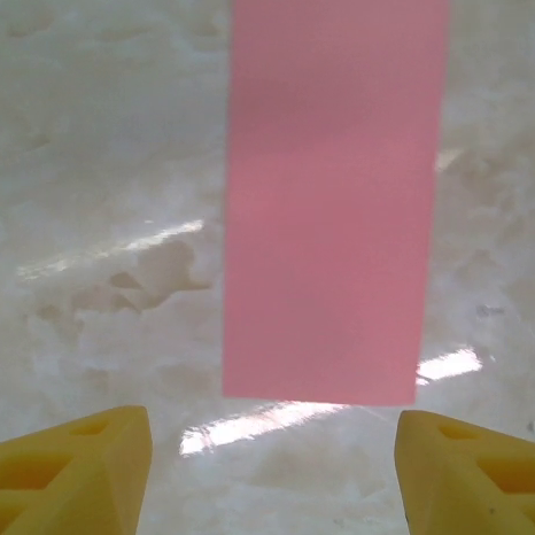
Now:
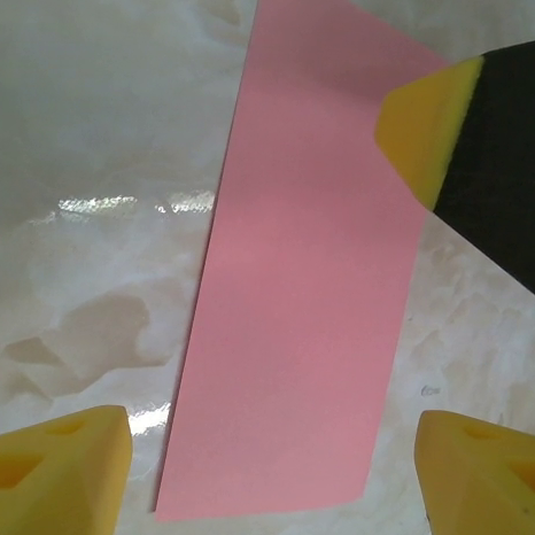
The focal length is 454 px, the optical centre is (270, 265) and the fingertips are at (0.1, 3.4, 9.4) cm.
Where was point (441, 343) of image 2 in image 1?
[495, 264]
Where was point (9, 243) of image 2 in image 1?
[97, 215]
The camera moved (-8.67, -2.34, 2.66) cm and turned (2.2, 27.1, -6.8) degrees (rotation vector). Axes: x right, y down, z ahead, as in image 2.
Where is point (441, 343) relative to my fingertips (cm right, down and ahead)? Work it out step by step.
Same point in image 1: (495, 264)
Lens distortion: small
Corrected for the turn = (495, 264) rotated by (-2.2, -27.1, 6.8) degrees = (262, 293)
Parallax in x = 262 - 441 = -179 px
Pixels from centre = 262 - 270 = -8 px
Depth = (focal length · move right - pixels from centre · move ahead) / parallax = (454 · (-8.67) - (-8) · 2.66) / (-179) = (-3936.18 - (-21.28)) / (-179) = -3914.9 / (-179) = 21.9 cm
Right of the camera = (x - centre x) · depth / focal length = (441 - 270) · 21.9 / 454 = 8.2 cm
Down from the camera = (y - centre y) · depth / focal length = (343 - 265) · 21.9 / 454 = 3.8 cm
From the fingertips = (right, down, depth) - fingertips = (8.2, 3.8, 21.9) - (0.1, 3.4, 9.4) = (8.1, 0.4, 12.5) cm
Between the fingers? no
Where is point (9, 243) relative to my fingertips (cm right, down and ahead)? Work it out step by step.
Same point in image 1: (97, 215)
Lens distortion: small
Corrected for the turn = (97, 215) rotated by (-2.2, -27.1, 6.8) degrees = (-220, 173)
Parallax in x = -220 - 9 = -229 px
Pixels from centre = -220 - 270 = -490 px
Depth = (focal length · move right - pixels from centre · move ahead) / parallax = (454 · (-8.67) - (-490) · 2.66) / (-229) = (-3936.18 - (-1303.4)) / (-229) = -2632.78 / (-229) = 11.5 cm
Right of the camera = (x - centre x) · depth / focal length = (9 - 270) · 11.5 / 454 = -6.6 cm
Down from the camera = (y - centre y) · depth / focal length = (243 - 265) · 11.5 / 454 = -0.6 cm
From the fingertips = (right, down, depth) - fingertips = (-6.6, -0.6, 11.5) - (0.1, 3.4, 9.4) = (-6.7, -4.0, 2.1) cm
Between the fingers? no
